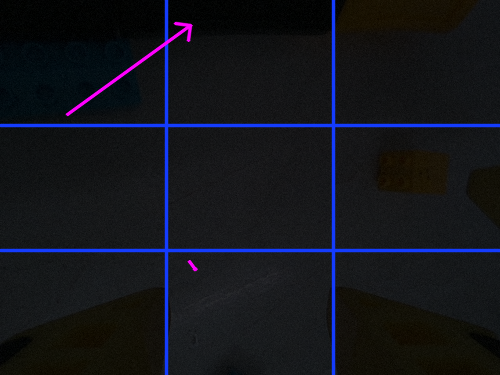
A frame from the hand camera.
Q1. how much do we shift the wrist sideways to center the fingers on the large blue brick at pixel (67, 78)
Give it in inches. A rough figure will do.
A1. Left: 3 in

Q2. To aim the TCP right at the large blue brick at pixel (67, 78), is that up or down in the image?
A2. Up

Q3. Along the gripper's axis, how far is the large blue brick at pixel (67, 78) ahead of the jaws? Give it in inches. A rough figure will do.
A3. 3 in

